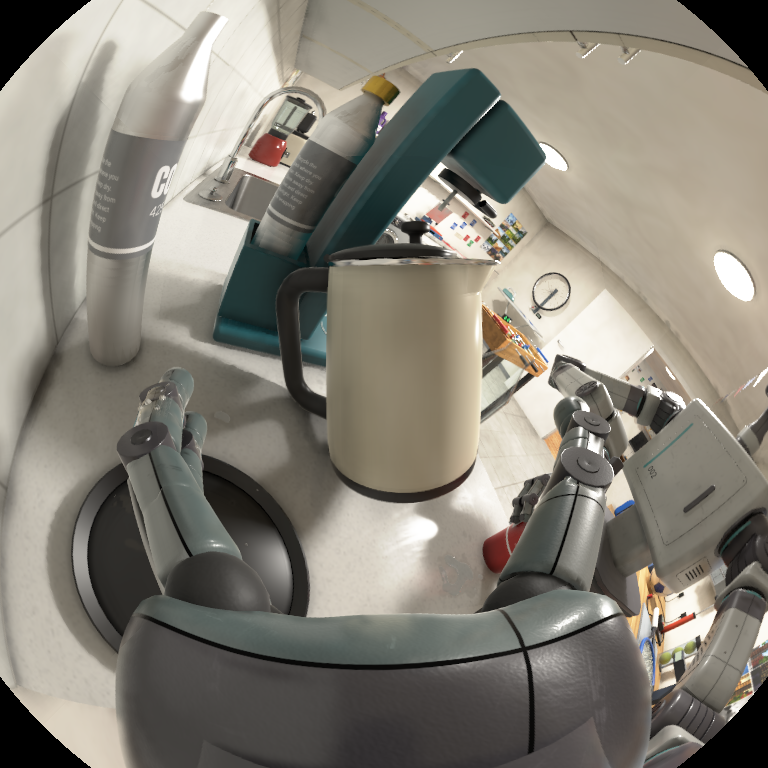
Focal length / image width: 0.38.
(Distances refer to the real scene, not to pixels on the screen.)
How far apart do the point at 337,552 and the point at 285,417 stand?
151 mm

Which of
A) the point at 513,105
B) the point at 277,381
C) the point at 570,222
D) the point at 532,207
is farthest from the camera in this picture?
the point at 532,207

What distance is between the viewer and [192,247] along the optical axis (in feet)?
1.229

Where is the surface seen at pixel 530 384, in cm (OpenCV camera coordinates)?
(206.2, 0.7, 374.6)

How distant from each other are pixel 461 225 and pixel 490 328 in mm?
2805

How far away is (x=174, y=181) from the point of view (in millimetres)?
363

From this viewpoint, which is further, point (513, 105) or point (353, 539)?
point (513, 105)

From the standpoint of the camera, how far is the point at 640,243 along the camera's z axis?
1727 millimetres

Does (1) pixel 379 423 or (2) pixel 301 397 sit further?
(2) pixel 301 397

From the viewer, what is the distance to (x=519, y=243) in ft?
13.864

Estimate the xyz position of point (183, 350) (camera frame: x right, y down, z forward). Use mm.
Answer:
(-219, -37, 265)

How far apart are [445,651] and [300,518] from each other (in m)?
0.249

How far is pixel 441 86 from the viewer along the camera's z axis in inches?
6.85

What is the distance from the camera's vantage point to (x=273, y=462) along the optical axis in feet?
0.850

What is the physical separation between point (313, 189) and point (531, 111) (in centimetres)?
254.4

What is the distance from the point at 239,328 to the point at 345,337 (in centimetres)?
17.5

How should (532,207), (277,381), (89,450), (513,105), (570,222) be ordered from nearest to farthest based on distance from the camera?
(89,450) → (277,381) → (513,105) → (570,222) → (532,207)

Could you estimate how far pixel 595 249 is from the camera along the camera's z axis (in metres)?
3.034

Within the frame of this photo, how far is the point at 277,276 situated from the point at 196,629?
1.025ft

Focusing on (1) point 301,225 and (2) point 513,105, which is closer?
(1) point 301,225

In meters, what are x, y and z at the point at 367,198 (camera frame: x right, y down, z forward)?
(-0.016, -0.177, 0.239)

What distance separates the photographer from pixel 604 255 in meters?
2.890

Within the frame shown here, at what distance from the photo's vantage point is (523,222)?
388.7 cm
